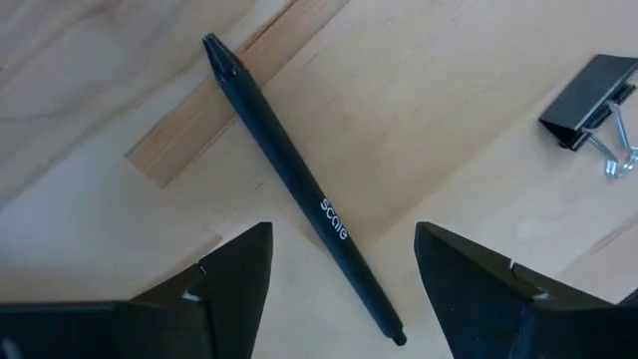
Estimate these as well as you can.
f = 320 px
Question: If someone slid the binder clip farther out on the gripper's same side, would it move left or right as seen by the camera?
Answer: right

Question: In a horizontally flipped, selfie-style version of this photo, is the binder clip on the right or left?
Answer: left

